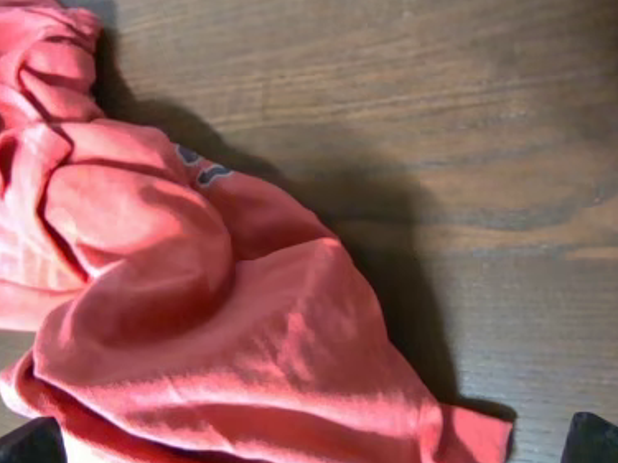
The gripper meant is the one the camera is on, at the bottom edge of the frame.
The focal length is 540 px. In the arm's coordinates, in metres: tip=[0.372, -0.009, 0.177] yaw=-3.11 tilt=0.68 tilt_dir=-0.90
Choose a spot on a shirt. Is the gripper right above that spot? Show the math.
Shirt: at (167, 333)
Spot straight below the gripper: (476, 369)
Gap right in the picture ≈ -0.125 m
Gap up in the picture ≈ 0.018 m
Picture right, in the arm's axes = (cos(yaw), sin(yaw)) = (cos(-3.11), sin(-3.11)) = (-1.000, -0.032)
Picture up, in the arm's axes = (-sin(yaw), cos(yaw)) = (0.032, -1.000)
Move = gap right × picture right + gap up × picture up = -0.125 × (-1.000, -0.032) + 0.018 × (0.032, -1.000) = (0.126, -0.014) m
New position = tip + move = (0.372, -0.009) + (0.126, -0.014) = (0.498, -0.023) m
Distance to move = √(0.126² + (-0.014)²) = 0.127 m
Lined up (within 0.02 m)? 0.127 ≥ 0.02, so no
